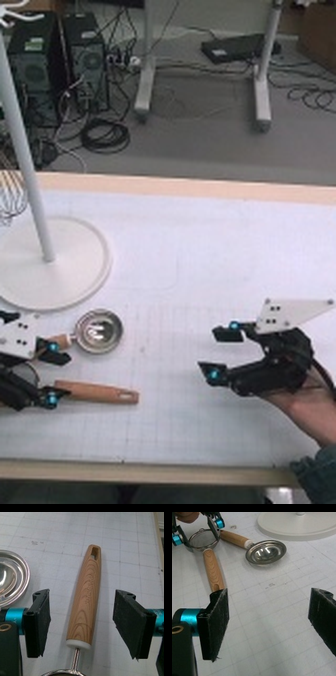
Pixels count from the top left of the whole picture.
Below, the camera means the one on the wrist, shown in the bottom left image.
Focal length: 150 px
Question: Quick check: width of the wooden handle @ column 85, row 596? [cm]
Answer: 2.1

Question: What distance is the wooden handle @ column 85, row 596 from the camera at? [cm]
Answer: 13.2

